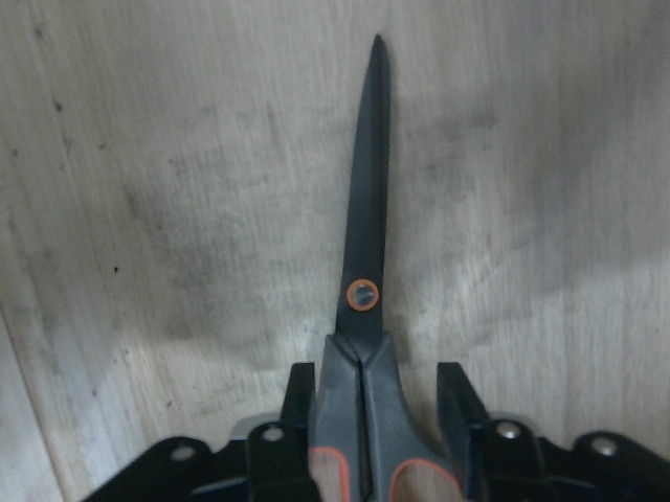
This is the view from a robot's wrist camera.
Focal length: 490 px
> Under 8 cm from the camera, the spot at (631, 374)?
no
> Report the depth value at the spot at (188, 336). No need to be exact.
approx. 17 cm
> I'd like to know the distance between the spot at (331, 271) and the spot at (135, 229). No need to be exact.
approx. 7 cm
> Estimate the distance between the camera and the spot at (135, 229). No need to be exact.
approx. 16 cm
